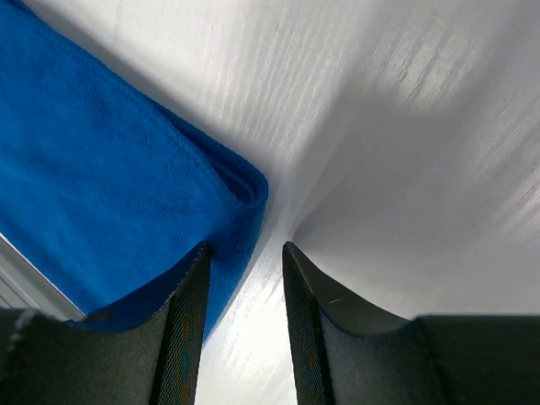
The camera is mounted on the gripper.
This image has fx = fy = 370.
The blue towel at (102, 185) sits 9.1 centimeters from the gripper's fingertips.
